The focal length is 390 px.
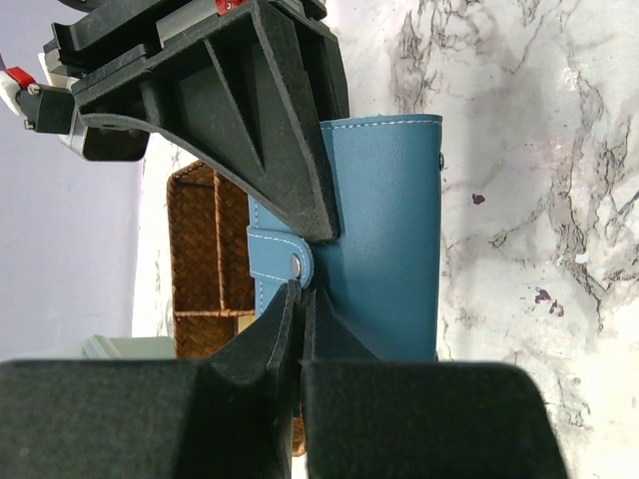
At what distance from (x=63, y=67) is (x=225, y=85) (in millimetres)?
70

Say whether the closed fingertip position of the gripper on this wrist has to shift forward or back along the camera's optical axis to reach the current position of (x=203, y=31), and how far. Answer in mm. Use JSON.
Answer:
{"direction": "back", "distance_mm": 21}

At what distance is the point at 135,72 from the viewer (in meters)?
0.144

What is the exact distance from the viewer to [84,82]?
157mm

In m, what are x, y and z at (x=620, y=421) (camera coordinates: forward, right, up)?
(0.225, 0.173, -0.103)

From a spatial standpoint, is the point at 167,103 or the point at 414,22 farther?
the point at 414,22

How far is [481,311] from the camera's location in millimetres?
279

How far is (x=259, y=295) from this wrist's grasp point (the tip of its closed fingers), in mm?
26

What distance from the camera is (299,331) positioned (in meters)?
0.105

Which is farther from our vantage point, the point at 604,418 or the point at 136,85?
the point at 604,418

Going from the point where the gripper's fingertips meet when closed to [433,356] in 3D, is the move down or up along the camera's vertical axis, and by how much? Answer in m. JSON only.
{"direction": "down", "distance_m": 0.024}

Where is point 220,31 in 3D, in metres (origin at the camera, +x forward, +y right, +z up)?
(0.127, -0.034, 0.070)

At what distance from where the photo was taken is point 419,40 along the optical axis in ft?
1.037

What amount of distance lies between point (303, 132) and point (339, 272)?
0.051 metres

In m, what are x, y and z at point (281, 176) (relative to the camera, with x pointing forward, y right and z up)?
(0.143, -0.015, 0.025)

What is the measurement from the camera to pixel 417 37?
0.317m

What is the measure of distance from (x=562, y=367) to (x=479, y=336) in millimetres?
53

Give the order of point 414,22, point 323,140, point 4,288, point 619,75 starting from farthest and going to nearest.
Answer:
1. point 4,288
2. point 414,22
3. point 619,75
4. point 323,140

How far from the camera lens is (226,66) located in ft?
0.442

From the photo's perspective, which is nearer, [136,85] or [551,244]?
[136,85]

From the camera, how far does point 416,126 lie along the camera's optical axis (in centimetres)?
12.9

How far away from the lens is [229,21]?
124 millimetres

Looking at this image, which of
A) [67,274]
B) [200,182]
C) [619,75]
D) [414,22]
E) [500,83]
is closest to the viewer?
[619,75]

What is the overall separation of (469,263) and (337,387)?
0.275 meters

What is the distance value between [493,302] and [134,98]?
0.250 meters

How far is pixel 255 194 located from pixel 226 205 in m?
0.232

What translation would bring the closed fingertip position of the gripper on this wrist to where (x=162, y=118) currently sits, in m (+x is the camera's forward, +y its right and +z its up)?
(0.003, -0.056, 0.068)
